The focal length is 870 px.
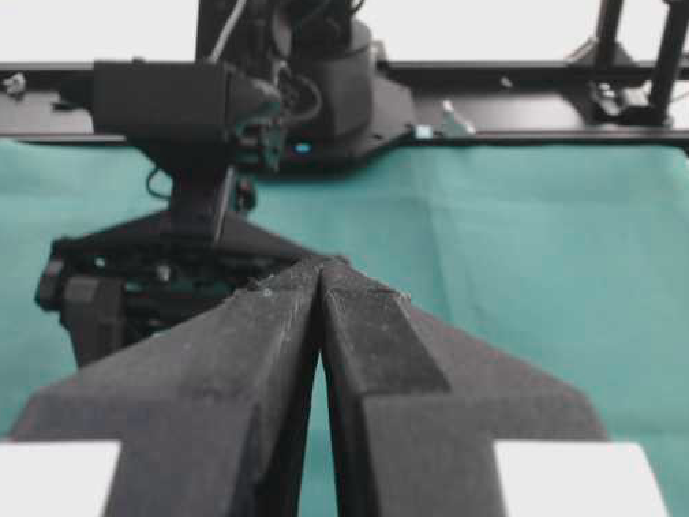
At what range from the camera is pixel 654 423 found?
48.1 centimetres

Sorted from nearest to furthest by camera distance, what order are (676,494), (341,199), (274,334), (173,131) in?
(274,334), (173,131), (676,494), (341,199)

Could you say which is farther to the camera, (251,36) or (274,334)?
(251,36)

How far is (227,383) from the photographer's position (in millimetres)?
66

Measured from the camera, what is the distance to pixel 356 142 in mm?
673

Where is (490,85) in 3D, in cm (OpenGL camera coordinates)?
(13.7, 16.3, -82.0)

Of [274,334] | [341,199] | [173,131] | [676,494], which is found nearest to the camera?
[274,334]

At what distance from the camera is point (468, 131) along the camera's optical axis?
718mm

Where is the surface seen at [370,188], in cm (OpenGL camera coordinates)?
(1.9, 5.2, -64.7)

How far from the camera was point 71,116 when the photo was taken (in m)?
0.719

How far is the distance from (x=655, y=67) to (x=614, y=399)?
0.415 meters

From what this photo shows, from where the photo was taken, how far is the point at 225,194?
1.216ft

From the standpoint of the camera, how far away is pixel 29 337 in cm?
49.6

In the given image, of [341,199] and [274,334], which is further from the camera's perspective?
[341,199]

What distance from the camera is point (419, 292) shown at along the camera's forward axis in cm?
54.8

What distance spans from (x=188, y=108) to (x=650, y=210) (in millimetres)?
421

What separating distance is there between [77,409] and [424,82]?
0.789 meters

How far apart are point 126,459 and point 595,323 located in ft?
1.676

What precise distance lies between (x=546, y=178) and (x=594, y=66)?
0.732ft

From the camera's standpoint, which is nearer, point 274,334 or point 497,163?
point 274,334

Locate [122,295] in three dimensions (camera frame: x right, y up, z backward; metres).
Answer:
(-0.092, -0.015, -0.355)

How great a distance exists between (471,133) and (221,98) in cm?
41.8

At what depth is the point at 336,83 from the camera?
66.2 centimetres
